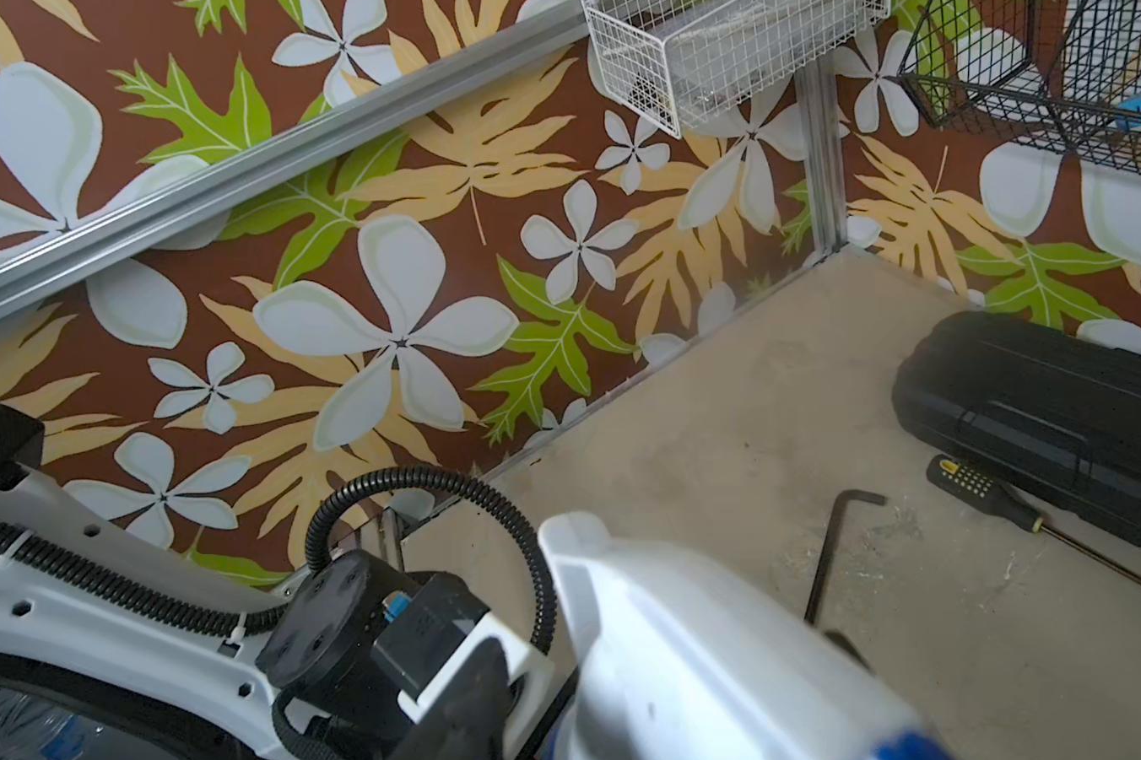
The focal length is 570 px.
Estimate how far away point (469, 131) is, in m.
0.581
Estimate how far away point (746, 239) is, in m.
0.825
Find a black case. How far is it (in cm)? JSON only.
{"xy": [1123, 437], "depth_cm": 44.7}
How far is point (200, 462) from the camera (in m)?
0.592
